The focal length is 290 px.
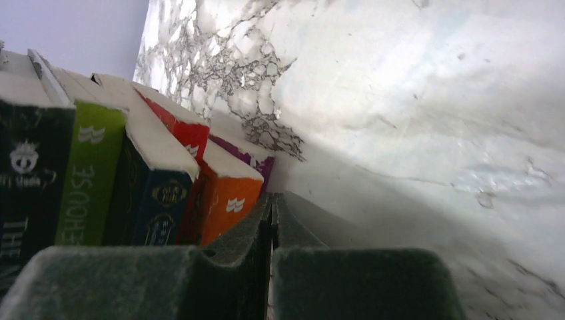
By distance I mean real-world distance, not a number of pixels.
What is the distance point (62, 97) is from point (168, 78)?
29.4 cm

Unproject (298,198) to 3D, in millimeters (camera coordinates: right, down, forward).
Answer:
(7, 18, 144)

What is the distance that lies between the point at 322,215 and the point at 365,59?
70mm

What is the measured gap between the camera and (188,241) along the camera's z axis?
12.2cm

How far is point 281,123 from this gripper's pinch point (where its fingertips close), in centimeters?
4.3

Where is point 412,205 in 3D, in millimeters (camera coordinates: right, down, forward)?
(43, 15, 98)

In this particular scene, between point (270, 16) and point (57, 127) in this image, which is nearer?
point (57, 127)

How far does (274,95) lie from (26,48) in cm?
57.8

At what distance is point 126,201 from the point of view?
0.096 meters

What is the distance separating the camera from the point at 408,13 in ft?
0.352

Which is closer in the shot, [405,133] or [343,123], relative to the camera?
[405,133]

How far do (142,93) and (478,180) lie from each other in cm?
14.5

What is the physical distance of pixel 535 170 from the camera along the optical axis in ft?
0.241

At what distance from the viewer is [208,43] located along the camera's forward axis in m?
0.267

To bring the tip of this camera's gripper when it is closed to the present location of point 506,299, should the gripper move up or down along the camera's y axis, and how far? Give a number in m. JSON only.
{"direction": "down", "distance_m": 0.018}

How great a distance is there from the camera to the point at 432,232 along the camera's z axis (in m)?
0.091

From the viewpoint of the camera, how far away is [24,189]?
84 mm

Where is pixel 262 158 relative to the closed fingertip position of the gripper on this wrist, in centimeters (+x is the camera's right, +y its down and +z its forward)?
(-0.5, -2.0, 0.7)

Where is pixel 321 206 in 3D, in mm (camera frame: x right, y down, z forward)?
(17, 20, 131)

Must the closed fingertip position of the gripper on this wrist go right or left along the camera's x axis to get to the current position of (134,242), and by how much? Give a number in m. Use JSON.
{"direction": "left", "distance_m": 0.041}

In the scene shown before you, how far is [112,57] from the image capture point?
22.42 inches

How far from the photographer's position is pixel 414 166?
0.099 m

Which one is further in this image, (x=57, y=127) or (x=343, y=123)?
(x=343, y=123)

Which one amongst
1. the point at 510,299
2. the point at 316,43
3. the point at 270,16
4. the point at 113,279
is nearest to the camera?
the point at 113,279

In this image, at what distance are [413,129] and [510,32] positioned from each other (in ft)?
0.122

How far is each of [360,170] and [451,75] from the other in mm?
46

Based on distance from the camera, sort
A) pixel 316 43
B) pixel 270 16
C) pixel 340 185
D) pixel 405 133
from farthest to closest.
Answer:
pixel 270 16 > pixel 316 43 > pixel 340 185 > pixel 405 133
